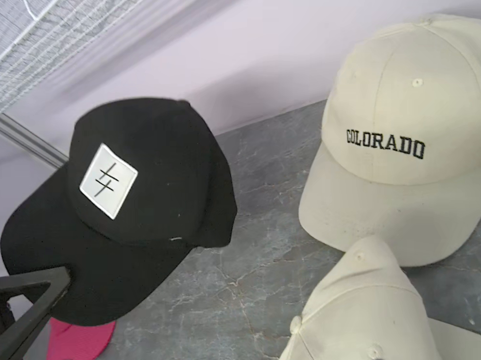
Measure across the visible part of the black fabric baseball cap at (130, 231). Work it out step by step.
Real span ≈ 13.9 cm
Endpoints: (71, 145), (164, 280)
Span in pixels = √((164 − 71)² + (280 − 145)²) = 164 px
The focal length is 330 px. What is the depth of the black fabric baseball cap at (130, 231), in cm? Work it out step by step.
Depth = focal length × real span ÷ span in pixels = 330 × 13.9 ÷ 164 = 28.0 cm
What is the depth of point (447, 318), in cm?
26.0
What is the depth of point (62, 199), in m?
0.293
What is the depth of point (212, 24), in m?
0.437
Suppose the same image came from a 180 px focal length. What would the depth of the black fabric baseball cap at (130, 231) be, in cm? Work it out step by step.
Depth = focal length × real span ÷ span in pixels = 180 × 13.9 ÷ 164 = 15.3 cm
